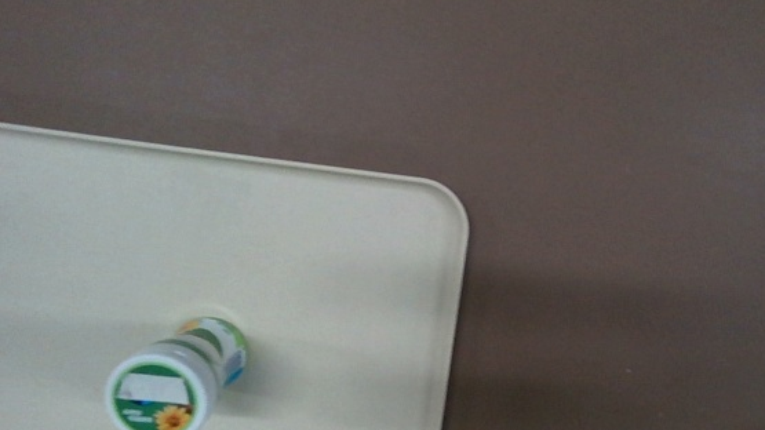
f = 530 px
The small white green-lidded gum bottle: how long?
93 millimetres
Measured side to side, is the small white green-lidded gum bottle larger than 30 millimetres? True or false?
true
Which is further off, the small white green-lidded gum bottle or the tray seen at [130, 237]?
the tray
